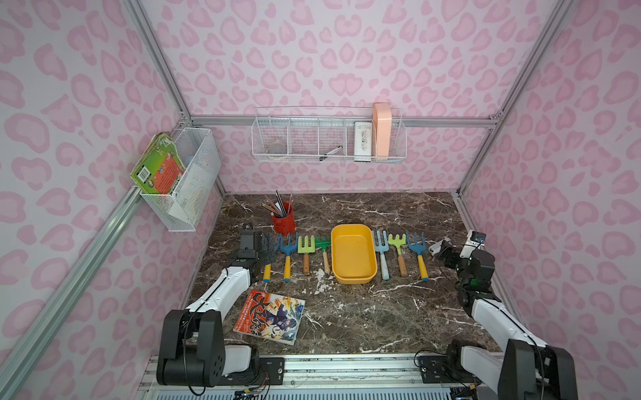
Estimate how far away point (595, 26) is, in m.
0.650
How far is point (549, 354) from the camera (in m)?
0.439
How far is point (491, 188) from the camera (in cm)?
106.4
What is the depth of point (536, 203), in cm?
84.3
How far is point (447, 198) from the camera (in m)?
1.211
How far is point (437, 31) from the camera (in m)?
0.777
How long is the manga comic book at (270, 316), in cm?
21.0
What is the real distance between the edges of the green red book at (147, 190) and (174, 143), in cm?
17.3
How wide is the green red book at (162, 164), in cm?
14.7
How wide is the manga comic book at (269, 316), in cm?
13.8
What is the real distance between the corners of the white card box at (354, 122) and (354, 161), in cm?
15.0
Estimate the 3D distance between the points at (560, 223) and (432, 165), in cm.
52.6
